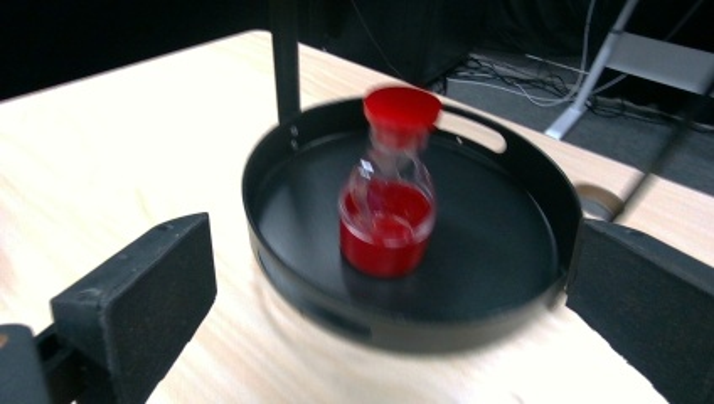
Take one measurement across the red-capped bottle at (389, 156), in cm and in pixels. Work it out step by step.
Actual size ≈ 12.5 cm
Edges: (384, 277), (393, 88)
Size in pixels = sqrt((393 - 384)^2 + (277 - 88)^2) = 189 px
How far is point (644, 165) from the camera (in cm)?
148.0
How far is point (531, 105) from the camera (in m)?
1.815
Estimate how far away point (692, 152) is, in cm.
158.9
